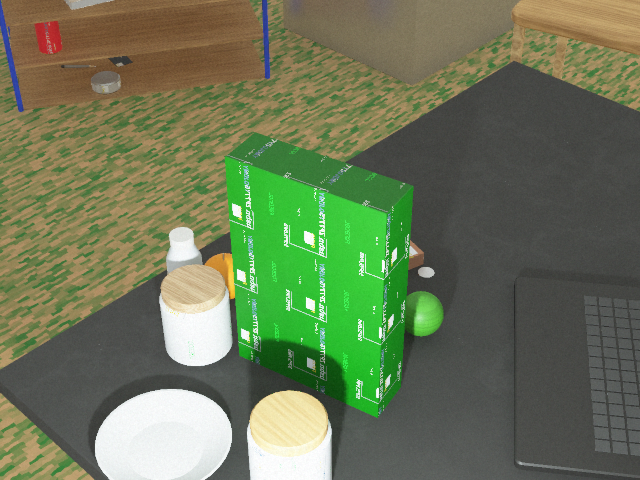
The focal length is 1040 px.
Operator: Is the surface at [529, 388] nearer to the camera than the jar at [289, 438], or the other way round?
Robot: the jar at [289, 438]
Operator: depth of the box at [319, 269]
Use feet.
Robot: 3.7 ft
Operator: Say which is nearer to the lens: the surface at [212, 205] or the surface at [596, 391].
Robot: the surface at [596, 391]
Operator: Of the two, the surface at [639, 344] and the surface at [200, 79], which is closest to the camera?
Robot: the surface at [639, 344]
